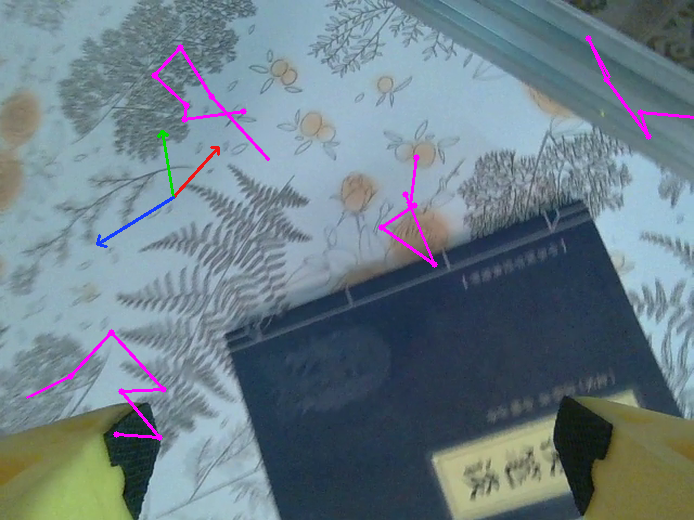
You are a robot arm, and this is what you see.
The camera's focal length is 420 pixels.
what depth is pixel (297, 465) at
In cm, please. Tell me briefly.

Looks like 20.3 cm.

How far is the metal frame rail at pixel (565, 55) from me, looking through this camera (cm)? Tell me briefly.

Maybe 20.9 cm.

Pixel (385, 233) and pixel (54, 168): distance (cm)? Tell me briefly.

Looks like 19.9 cm.

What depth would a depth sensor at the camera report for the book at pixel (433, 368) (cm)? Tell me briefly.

I'd estimate 19.5 cm.

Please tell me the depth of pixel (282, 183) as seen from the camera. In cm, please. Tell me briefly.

Roughly 22.3 cm from the viewpoint.

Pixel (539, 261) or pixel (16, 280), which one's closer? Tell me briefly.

The closer one is pixel (539, 261).

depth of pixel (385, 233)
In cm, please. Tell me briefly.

Around 21.2 cm.

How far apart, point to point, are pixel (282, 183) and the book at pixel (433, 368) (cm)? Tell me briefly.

That's roughly 12.0 cm.

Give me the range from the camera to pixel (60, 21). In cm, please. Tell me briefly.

Depth: 25.2 cm.

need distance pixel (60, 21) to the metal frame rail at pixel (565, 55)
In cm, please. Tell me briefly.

They're about 28.8 cm apart.

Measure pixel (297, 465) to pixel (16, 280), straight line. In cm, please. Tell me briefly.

It comes to 19.6 cm.

